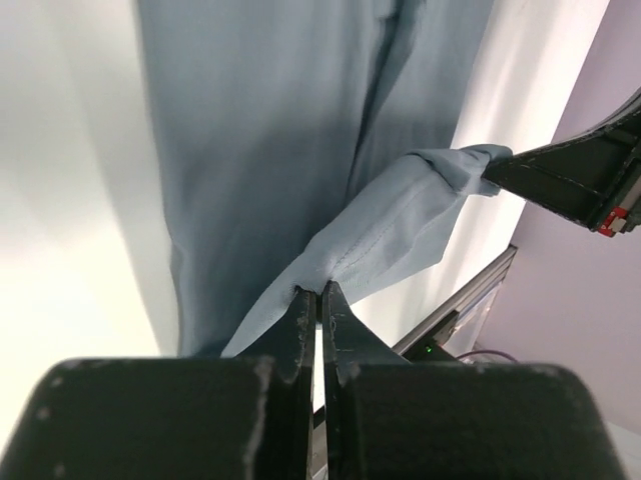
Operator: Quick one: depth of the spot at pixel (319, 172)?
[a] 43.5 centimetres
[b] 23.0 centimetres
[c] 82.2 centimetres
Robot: b
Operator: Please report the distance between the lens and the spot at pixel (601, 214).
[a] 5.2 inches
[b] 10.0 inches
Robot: b
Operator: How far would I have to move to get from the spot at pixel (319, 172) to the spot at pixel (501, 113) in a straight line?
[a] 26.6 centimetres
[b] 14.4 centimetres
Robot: a
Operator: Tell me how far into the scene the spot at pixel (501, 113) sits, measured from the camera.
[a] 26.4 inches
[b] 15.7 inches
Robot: b
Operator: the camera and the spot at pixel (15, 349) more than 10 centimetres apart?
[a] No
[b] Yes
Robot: b
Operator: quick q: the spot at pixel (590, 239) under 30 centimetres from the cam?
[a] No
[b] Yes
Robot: a
